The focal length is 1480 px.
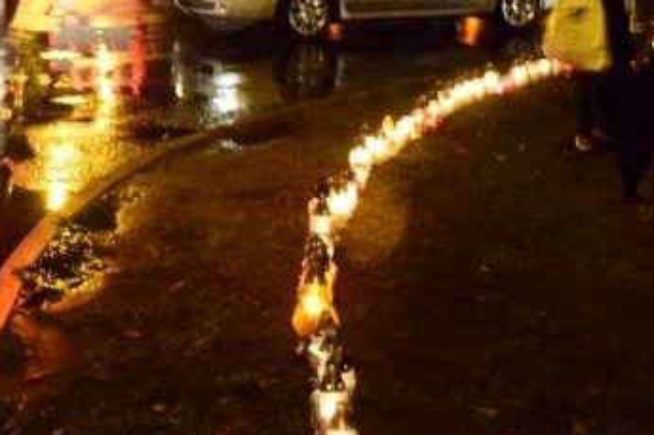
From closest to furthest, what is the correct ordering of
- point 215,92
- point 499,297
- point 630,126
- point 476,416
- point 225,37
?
point 476,416, point 499,297, point 630,126, point 215,92, point 225,37

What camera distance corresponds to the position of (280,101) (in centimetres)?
1244

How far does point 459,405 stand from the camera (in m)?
5.46

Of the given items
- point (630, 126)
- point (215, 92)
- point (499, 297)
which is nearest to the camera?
point (499, 297)

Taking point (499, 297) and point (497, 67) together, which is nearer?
point (499, 297)

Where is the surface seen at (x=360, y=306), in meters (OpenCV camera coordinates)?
(0.14, 0.39, 6.55)

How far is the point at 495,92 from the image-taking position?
40.7 feet

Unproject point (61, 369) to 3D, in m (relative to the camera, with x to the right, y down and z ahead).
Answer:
(-1.05, 0.60, 5.85)

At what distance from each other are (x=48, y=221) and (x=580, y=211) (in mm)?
2876

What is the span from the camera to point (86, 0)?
19626mm

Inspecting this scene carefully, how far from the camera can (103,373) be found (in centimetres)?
578

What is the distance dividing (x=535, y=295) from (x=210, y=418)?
77.7 inches

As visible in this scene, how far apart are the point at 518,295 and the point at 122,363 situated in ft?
6.13

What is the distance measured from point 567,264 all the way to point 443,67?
7776 millimetres

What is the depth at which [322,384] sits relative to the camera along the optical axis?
4.82 metres

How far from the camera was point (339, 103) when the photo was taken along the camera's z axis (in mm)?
12049

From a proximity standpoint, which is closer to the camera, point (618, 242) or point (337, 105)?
point (618, 242)

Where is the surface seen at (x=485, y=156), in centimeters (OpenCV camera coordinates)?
(101, -39, 961)

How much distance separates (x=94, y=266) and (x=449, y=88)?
5500 millimetres

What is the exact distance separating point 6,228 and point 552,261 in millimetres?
2981

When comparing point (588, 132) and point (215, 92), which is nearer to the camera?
point (588, 132)

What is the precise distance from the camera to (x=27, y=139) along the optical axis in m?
10.5

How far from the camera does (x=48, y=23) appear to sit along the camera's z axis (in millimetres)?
17033
